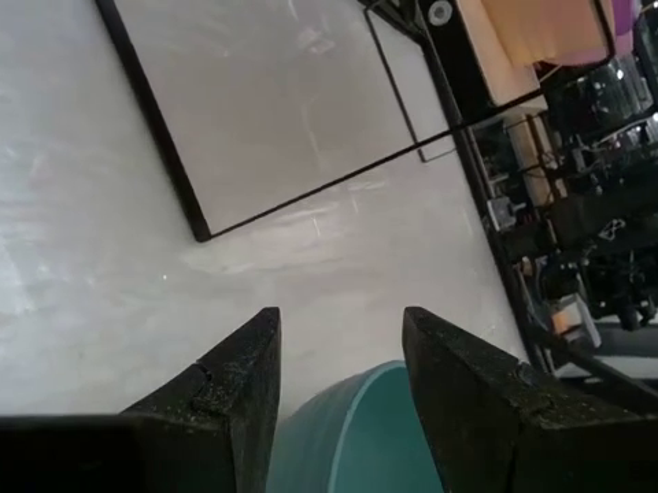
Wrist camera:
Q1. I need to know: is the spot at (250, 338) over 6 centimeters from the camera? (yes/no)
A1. Yes

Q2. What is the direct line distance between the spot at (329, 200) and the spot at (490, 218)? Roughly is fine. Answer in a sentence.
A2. The actual distance between the spot at (329, 200) and the spot at (490, 218) is close to 45 centimeters.

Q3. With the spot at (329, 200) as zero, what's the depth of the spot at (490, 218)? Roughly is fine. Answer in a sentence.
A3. Seen from the camera, the spot at (490, 218) lies further off than the spot at (329, 200) by about 37 centimeters.

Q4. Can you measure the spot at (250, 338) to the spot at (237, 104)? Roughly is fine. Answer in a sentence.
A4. The real-world distance between the spot at (250, 338) and the spot at (237, 104) is approximately 23 centimeters.

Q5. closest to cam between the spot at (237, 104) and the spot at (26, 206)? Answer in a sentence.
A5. Comparing the spot at (237, 104) and the spot at (26, 206), the smaller distance from the camera belongs to the spot at (26, 206).

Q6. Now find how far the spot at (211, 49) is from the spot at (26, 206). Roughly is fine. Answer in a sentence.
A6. The segment joining the spot at (26, 206) and the spot at (211, 49) has a length of 16 centimeters.

